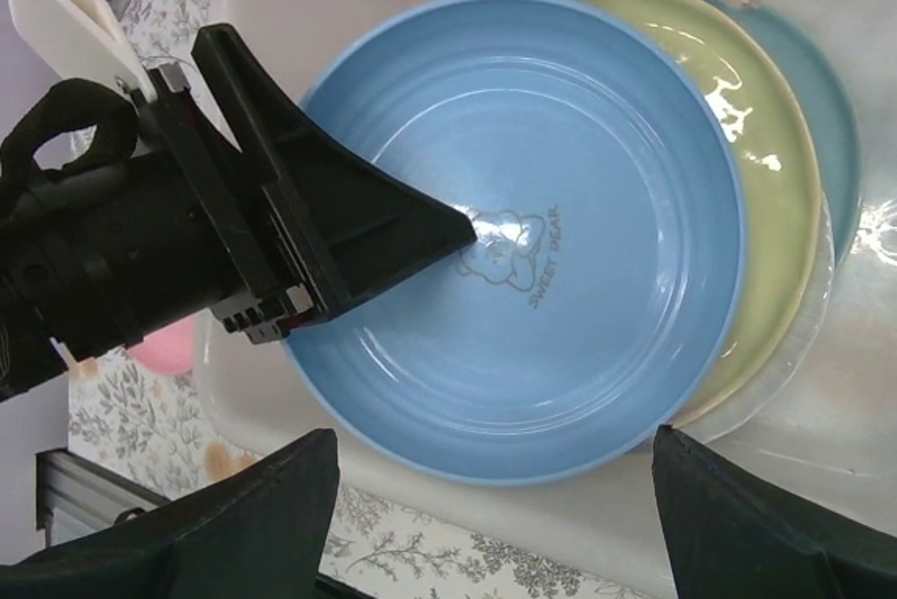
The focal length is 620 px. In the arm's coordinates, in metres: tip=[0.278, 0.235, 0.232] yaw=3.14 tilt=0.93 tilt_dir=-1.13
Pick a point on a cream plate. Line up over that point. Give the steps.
Cream plate: at (747, 94)
Spot straight below the gripper: (650, 392)
Offset right in the picture: about 0.034 m
Offset up in the picture: about 0.122 m
Picture right, in the arm's axes = (cos(yaw), sin(yaw)) = (cos(3.14), sin(3.14)) = (-1.000, 0.002)
Picture up, in the arm's axes = (-sin(yaw), cos(yaw)) = (-0.002, -1.000)
Move = offset right * picture right + offset up * picture up = 0.034 * (-1.000, 0.002) + 0.122 * (-0.002, -1.000) = (-0.034, -0.122) m
Goal = tip + move = (0.278, 0.235) + (-0.034, -0.122) = (0.244, 0.113) m
Length of the move = sqrt((-0.034)^2 + (-0.122)^2) = 0.127 m
Already lined up (within 0.02 m)? 0.127 >= 0.02, so no
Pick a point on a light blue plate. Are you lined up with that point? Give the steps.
Light blue plate: at (821, 94)
Spot straight below the gripper: (650, 392)
Offset right in the picture: about 0.058 m
Offset up in the picture: about 0.136 m
Picture right, in the arm's axes = (cos(yaw), sin(yaw)) = (cos(3.14), sin(3.14)) = (-1.000, 0.002)
Picture up, in the arm's axes = (-sin(yaw), cos(yaw)) = (-0.002, -1.000)
Move = offset right * picture right + offset up * picture up = 0.058 * (-1.000, 0.002) + 0.136 * (-0.002, -1.000) = (-0.058, -0.136) m
Goal = tip + move = (0.278, 0.235) + (-0.058, -0.136) = (0.220, 0.099) m
Length of the move = sqrt((-0.058)^2 + (-0.136)^2) = 0.148 m
Lined up (within 0.02 m)? 0.148 >= 0.02, so no
